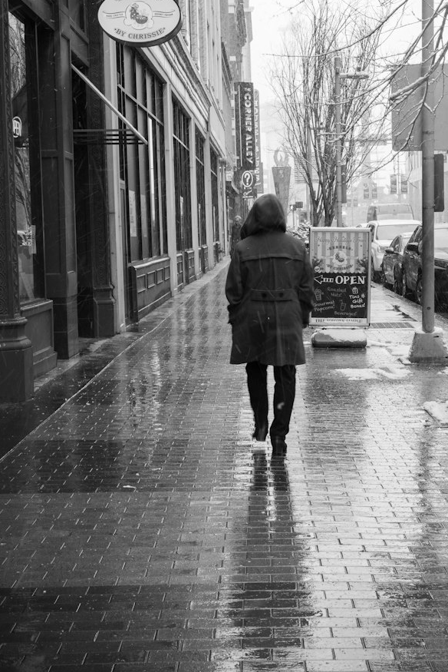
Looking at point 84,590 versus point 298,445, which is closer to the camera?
point 84,590

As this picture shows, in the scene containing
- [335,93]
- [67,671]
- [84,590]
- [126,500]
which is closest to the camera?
[67,671]

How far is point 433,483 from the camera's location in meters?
7.10

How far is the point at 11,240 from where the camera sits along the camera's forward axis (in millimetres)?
10069

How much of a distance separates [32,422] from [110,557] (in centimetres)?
375

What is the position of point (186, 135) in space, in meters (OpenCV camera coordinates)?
(-1.12, -5.98, 31.87)

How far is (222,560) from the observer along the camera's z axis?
222 inches

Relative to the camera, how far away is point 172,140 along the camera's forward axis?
1044 inches

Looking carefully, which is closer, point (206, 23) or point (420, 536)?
point (420, 536)

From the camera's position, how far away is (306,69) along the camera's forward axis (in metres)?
31.0

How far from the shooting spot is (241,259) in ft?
25.8

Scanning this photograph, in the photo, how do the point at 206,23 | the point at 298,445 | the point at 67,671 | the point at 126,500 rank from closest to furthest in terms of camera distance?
the point at 67,671 → the point at 126,500 → the point at 298,445 → the point at 206,23

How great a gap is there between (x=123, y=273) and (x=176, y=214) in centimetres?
1034

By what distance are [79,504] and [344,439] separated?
2553mm

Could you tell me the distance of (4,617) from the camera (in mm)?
4938

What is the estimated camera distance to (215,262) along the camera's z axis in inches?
1752

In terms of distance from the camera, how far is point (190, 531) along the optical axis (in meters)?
6.13

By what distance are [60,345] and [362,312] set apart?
4305 millimetres

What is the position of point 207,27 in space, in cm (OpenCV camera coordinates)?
(-68, -1236, 4247)

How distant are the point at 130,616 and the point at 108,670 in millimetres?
582

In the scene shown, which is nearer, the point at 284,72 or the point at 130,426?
the point at 130,426

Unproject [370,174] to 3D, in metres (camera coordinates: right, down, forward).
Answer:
(2.06, -2.27, 14.96)

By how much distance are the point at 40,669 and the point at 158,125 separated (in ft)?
65.1
